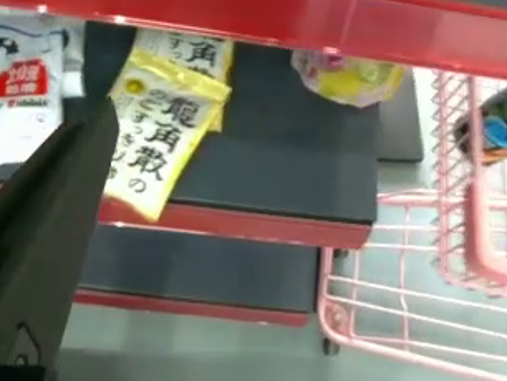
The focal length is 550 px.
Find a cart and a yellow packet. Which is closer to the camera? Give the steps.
Cart: at (484, 317), depth ≈ 115.1 cm
Yellow packet: at (171, 100), depth ≈ 66.0 cm
Compare the depths: 66.0 < 115.1
Answer: yellow packet
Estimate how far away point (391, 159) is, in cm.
124.6
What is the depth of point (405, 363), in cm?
109.0
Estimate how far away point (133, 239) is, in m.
0.988
